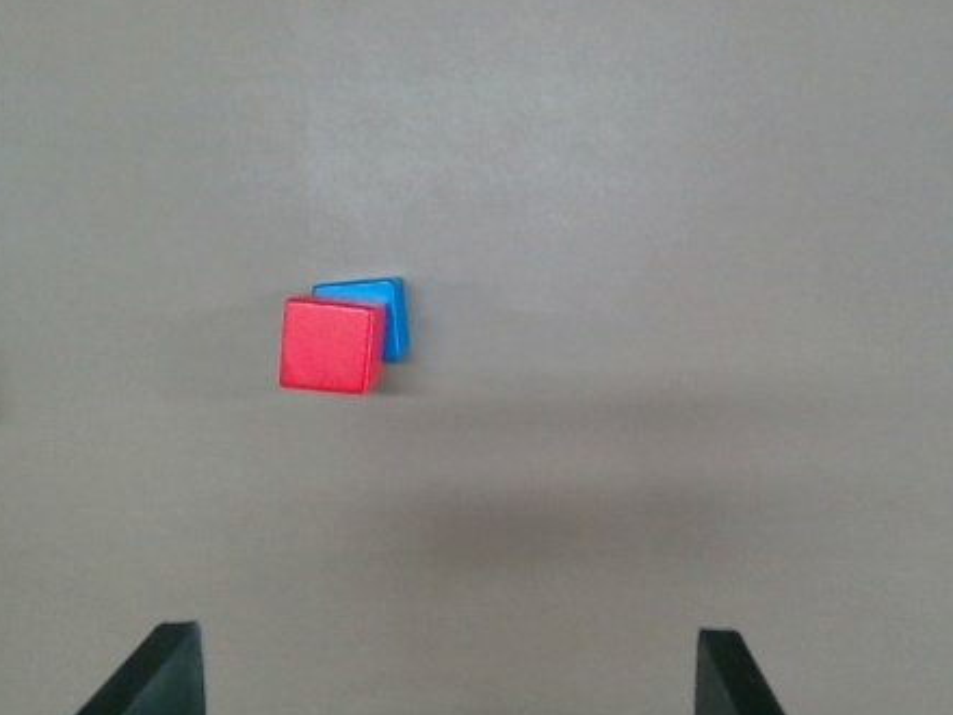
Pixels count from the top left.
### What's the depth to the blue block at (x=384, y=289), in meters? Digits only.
0.506

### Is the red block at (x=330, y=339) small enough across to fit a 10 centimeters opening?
Yes.

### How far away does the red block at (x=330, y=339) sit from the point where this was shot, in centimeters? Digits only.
45.5

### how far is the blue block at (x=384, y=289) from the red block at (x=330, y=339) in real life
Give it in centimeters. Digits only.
6.4

